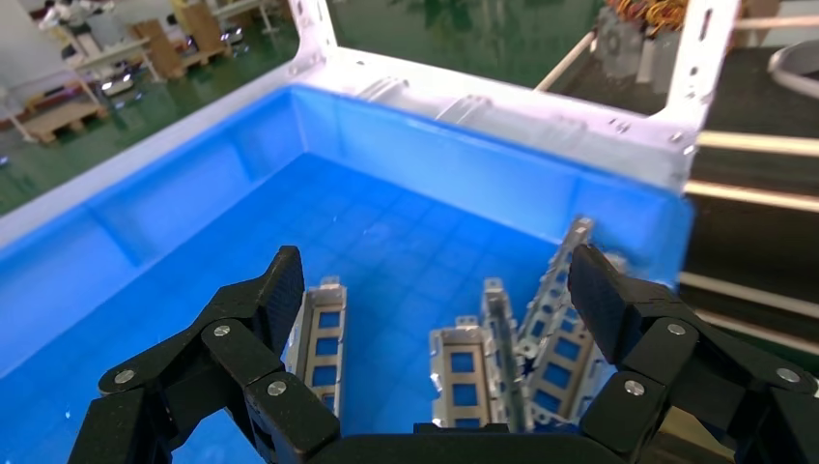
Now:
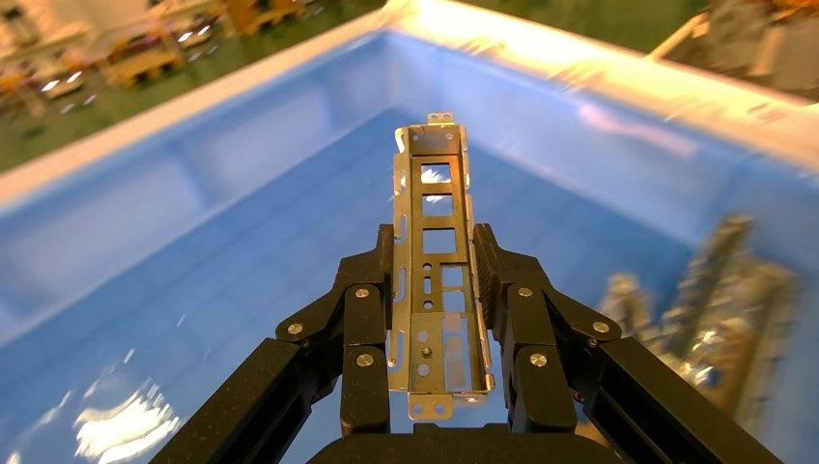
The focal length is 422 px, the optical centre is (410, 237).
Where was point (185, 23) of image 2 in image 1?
[106, 72]
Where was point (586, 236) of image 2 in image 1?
[475, 248]
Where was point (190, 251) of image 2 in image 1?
[123, 307]
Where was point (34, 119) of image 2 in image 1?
out of view
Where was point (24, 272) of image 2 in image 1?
out of view
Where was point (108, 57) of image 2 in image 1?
[18, 116]
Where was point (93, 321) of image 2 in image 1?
[29, 386]
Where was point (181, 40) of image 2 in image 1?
[104, 88]
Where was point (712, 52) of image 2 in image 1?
[605, 64]
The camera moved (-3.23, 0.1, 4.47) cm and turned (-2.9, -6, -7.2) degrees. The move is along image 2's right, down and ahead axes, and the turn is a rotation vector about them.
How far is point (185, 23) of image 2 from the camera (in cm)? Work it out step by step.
In image 1: (106, 72)
Lens distortion: small
With the camera's turn undone = (106, 72) rotated by (2.9, 6, 7.2) degrees = (185, 25)
Parallax in y = 25 - 23 = 2 px, too small to triangulate
Depth ≈ 318.9 cm
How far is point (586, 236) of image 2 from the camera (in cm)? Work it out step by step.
In image 1: (475, 248)
Lens distortion: small
With the camera's turn undone = (475, 248) rotated by (2.9, 6, 7.2) degrees = (520, 238)
Parallax in x = 520 - 586 = -66 px
Pixels from centre = 520 - 410 = 110 px
Depth = (focal length * move right - pixels from centre * move ahead) / parallax = (422 * (-3.23) - 110 * 4.47) / (-66) = (-1363.06 - 491.7) / (-66) = -1854.76 / (-66) = 28.1 cm
